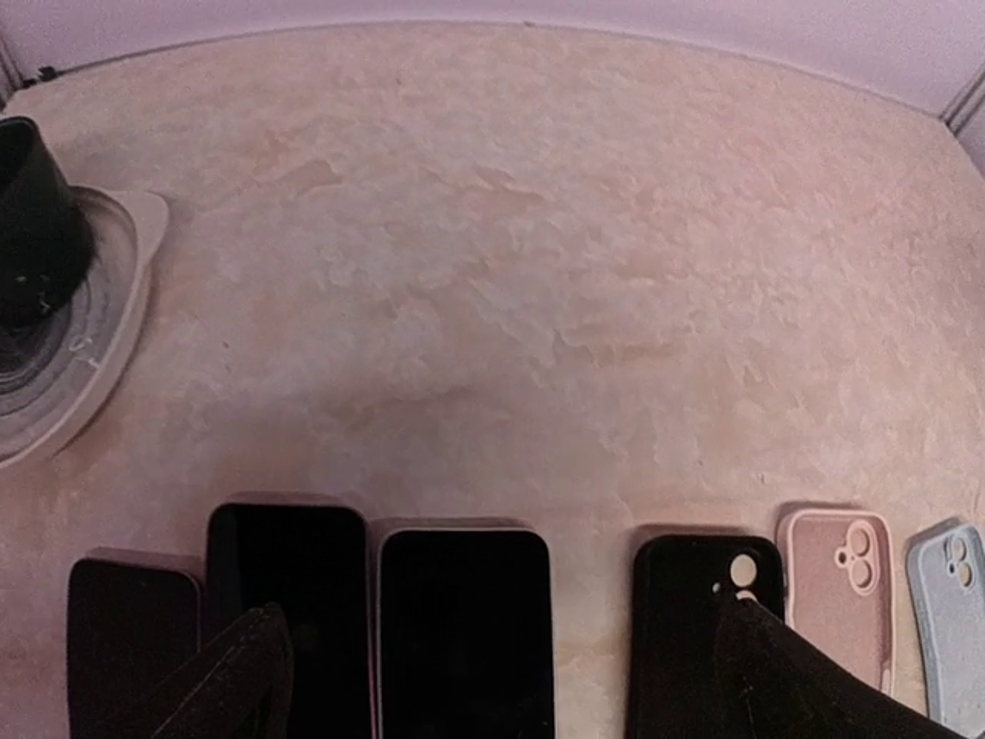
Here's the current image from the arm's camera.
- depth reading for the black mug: 20.1 centimetres
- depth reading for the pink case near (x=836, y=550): 23.8 centimetres
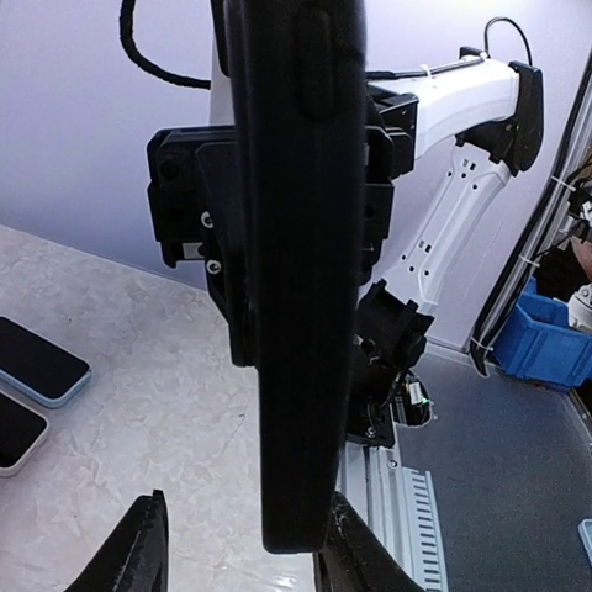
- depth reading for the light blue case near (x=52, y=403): 39.9 centimetres
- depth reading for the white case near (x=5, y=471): 31.7 centimetres
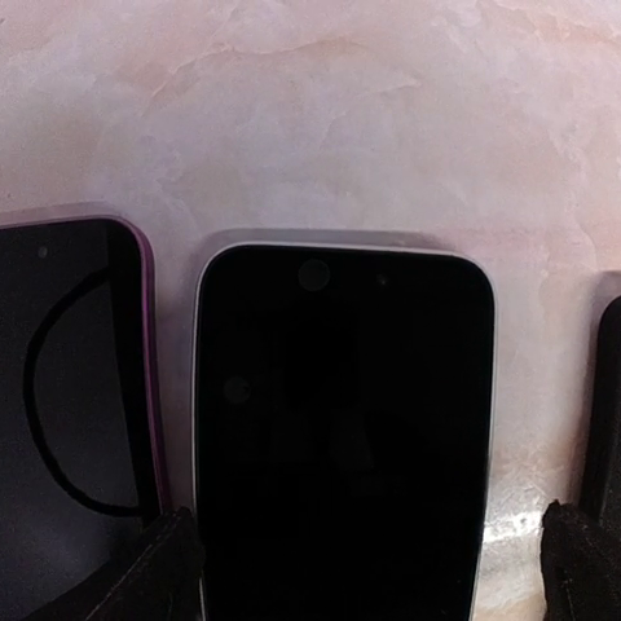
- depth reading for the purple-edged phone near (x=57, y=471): 8.9 centimetres
